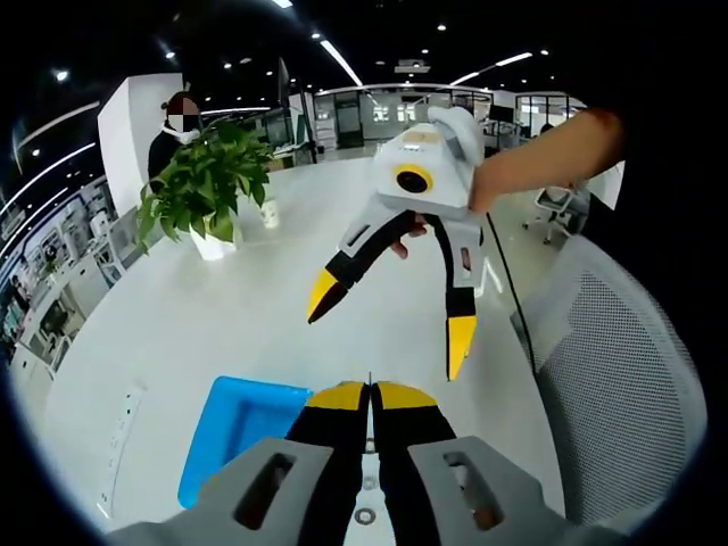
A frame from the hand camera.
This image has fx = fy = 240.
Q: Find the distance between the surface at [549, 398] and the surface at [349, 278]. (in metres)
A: 0.298
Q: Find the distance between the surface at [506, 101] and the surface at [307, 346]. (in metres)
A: 6.766
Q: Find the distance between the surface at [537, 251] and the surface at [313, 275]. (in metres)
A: 2.100
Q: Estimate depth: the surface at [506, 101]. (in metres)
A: 4.084
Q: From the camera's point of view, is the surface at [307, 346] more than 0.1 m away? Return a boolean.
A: true
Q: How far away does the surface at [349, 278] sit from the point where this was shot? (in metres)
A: 0.210
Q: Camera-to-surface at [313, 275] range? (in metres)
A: 0.441
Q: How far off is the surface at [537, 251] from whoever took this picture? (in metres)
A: 1.767
